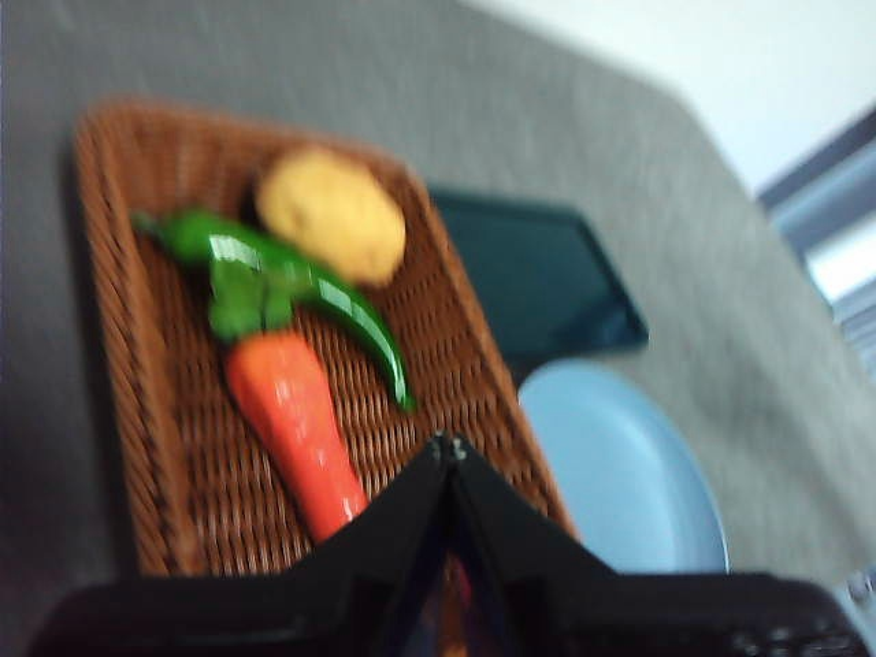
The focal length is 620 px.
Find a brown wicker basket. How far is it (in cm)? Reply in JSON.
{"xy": [214, 512], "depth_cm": 27.7}
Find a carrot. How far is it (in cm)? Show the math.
Pixel: (275, 375)
Opposite edges: (265, 448), (332, 414)
Size in the image = √((332 − 265)² + (448 − 414)²) = 75 px
True size ≈ 3.3 cm
Depth = focal length × true size ÷ size in the image = 620 × 3.3 ÷ 75 = 27.3 cm
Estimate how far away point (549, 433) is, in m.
0.441
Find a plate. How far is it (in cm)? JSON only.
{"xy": [639, 500], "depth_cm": 45.8}
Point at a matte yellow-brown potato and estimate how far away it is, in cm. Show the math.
Pixel: (320, 201)
Opposite edges: (269, 169), (402, 253)
Size in the image = √((402 − 269)² + (253 − 169)²) = 157 px
True size ≈ 8.7 cm
Depth = focal length × true size ÷ size in the image = 620 × 8.7 ÷ 157 = 34.4 cm
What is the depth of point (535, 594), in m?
0.061
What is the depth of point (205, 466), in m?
0.286
